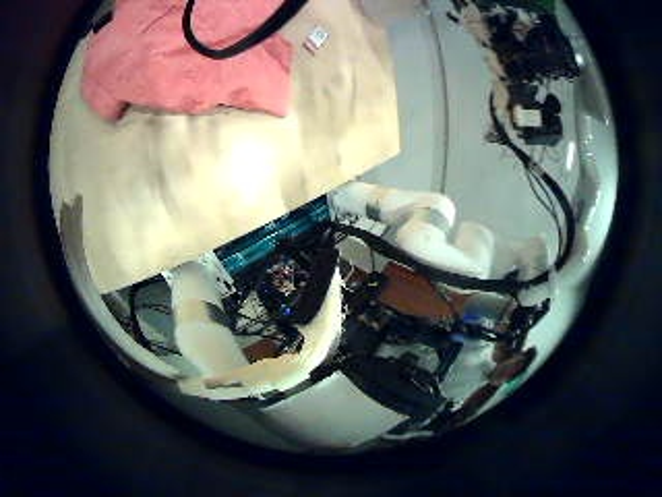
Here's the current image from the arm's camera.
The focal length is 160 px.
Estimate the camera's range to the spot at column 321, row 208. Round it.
18 inches
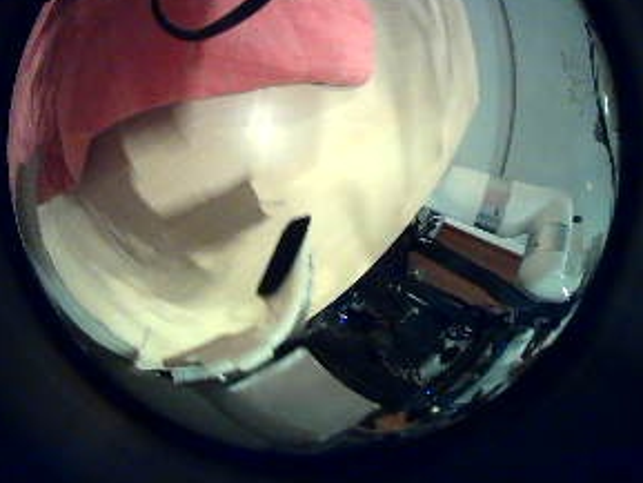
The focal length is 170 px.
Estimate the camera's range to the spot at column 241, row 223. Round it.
3 inches
